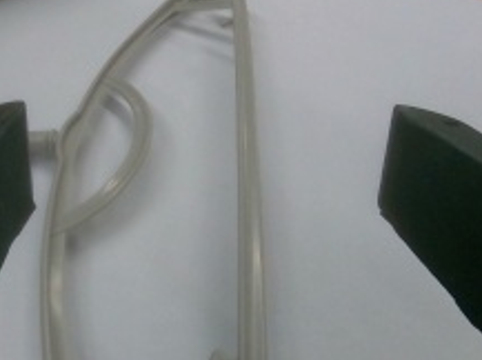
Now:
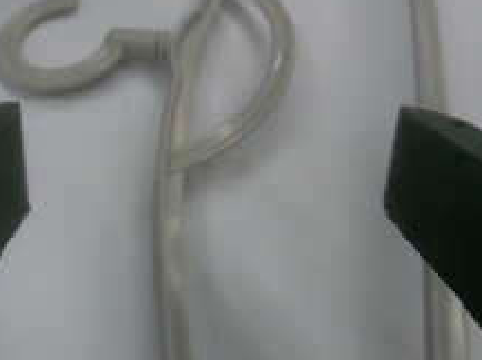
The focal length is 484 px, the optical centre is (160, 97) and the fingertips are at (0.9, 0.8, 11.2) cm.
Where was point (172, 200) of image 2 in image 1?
[56, 254]
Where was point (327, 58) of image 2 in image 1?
[184, 135]
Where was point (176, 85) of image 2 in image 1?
[61, 168]
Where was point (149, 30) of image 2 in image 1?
[41, 131]
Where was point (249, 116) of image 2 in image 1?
[126, 171]
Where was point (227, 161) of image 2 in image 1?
[106, 222]
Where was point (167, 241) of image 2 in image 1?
[52, 283]
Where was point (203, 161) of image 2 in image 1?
[85, 219]
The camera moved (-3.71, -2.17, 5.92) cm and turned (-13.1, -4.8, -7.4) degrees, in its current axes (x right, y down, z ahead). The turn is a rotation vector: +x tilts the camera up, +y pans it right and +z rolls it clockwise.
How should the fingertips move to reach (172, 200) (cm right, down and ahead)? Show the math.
In image 1: (56, 254)
Lens distortion: small
Without the rotation = (56, 254) rotated by (13.1, 4.8, 7.4) degrees = (90, 126)
Shift in x = 90 - 172 = -82 px
Pixels from centre = 90 - 160 = -70 px
Depth = (focal length * move right - pixels from centre * move ahead) / shift = (484 * (-3.71) - (-70) * 5.92) / (-82) = (-1795.64 - (-414.4)) / (-82) = -1381.24 / (-82) = 16.8 cm
Right of the camera = (x - centre x) * depth / focal length = (172 - 160) * 16.8 / 484 = 0.4 cm
Down from the camera = (y - centre y) * depth / focal length = (200 - 97) * 16.8 / 484 = 3.6 cm
From the fingertips = (right, down, depth) - fingertips = (0.4, 3.6, 16.8) - (0.9, 0.8, 11.2) = (-0.5, 2.8, 5.6) cm
Between the fingers? no
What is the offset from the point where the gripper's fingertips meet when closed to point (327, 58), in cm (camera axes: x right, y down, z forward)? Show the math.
In image 1: (184, 135)
Lens distortion: small
Without the rotation = (184, 135) rotated by (13.1, 4.8, 7.4) degrees = (227, 29)
Shift in x = 227 - 327 = -100 px
Pixels from centre = 227 - 160 = 67 px
Depth = (focal length * move right - pixels from centre * move ahead) / shift = (484 * (-3.71) - 67 * 5.92) / (-100) = (-1795.64 - 396.64) / (-100) = -2192.28 / (-100) = 21.9 cm
Right of the camera = (x - centre x) * depth / focal length = (327 - 160) * 21.9 / 484 = 7.6 cm
Down from the camera = (y - centre y) * depth / focal length = (58 - 97) * 21.9 / 484 = -1.8 cm
From the fingertips = (right, down, depth) - fingertips = (7.6, -1.8, 21.9) - (0.9, 0.8, 11.2) = (6.7, -2.6, 10.7) cm
Between the fingers? no
